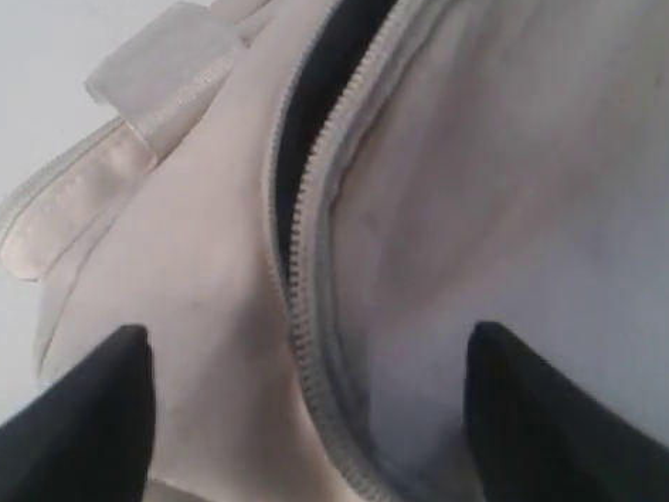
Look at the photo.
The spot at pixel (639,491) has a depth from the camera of 7 cm.
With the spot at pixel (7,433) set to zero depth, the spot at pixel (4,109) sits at 27 cm.
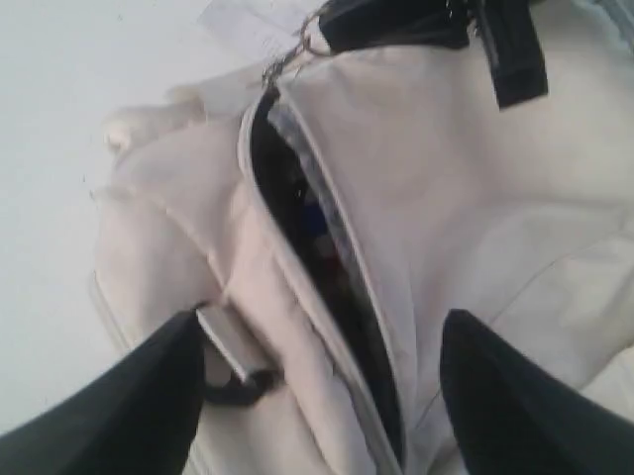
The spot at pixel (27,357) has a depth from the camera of 34 cm.
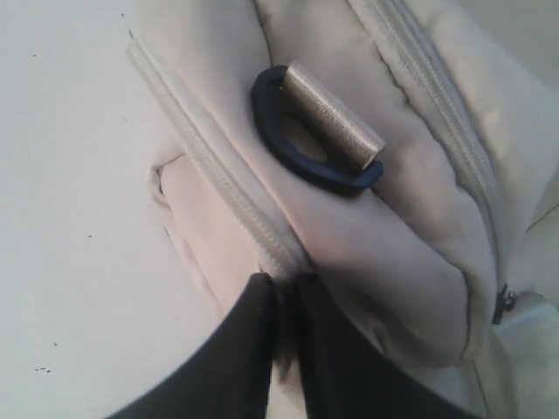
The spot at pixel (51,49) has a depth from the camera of 31 cm.
